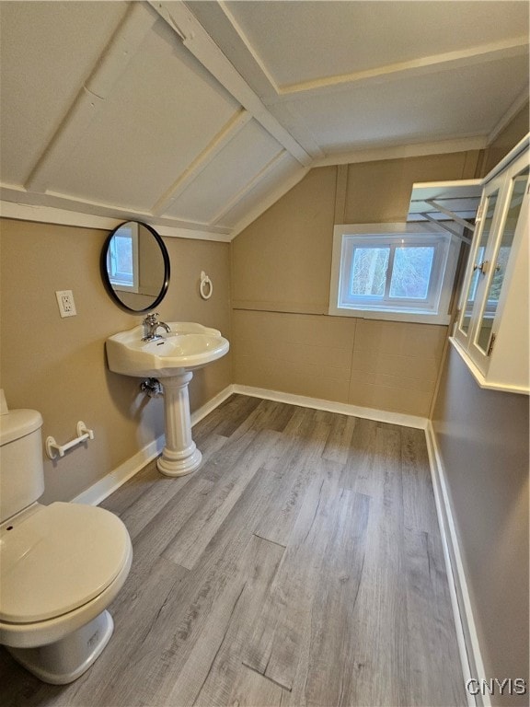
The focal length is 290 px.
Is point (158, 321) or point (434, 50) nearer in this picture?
point (434, 50)

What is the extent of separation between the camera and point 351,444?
2250 millimetres

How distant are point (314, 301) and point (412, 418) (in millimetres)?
1300

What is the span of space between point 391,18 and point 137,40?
0.83m

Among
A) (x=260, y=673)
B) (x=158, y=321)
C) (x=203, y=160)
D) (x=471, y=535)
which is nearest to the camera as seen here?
(x=260, y=673)

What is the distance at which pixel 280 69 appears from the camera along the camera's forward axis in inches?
47.1

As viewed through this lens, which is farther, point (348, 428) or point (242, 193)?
point (348, 428)

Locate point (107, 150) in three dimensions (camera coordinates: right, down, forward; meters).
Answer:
(-0.66, -0.85, 1.21)

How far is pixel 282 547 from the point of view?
1.44 metres

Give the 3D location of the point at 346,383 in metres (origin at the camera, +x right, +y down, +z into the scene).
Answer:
(0.73, 0.27, 2.60)

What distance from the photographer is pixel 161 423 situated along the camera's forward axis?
213cm

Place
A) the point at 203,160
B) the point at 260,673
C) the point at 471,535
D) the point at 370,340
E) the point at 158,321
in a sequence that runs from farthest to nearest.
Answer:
the point at 370,340, the point at 158,321, the point at 203,160, the point at 471,535, the point at 260,673

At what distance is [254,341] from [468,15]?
2.28 meters

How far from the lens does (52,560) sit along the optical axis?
0.95 m

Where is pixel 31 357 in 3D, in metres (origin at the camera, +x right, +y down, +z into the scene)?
(-1.04, 0.02, 1.30)

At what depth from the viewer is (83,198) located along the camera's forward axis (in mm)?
1358

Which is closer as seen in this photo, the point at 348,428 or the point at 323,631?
the point at 323,631

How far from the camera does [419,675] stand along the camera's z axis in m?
1.00

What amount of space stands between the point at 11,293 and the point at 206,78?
118cm

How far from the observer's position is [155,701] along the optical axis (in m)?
0.93

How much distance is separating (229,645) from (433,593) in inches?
34.5

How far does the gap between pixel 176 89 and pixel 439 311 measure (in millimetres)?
2065

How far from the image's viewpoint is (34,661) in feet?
3.23
